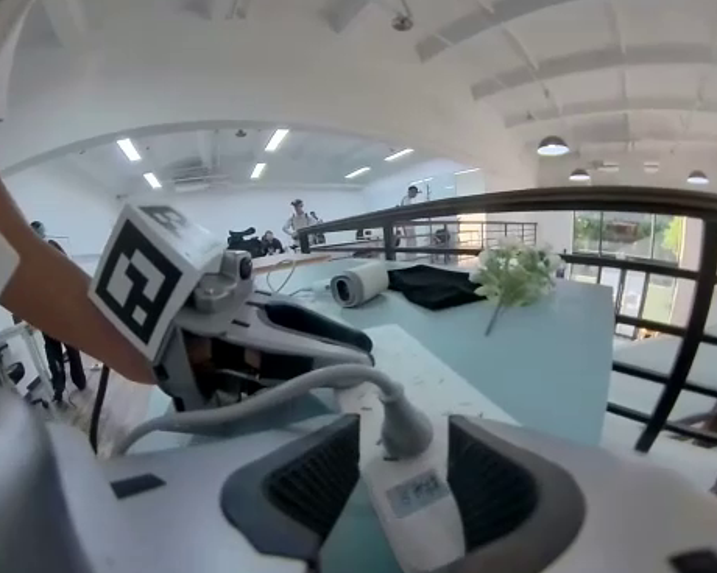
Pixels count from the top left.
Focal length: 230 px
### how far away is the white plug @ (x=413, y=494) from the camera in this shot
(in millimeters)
~79 mm

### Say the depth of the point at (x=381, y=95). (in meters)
~2.700 m

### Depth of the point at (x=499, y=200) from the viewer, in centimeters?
~74.0 cm

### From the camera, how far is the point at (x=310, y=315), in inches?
~8.3 in

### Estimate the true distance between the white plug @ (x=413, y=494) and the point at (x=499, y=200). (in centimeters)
~92.4 cm

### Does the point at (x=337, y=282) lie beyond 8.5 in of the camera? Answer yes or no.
yes

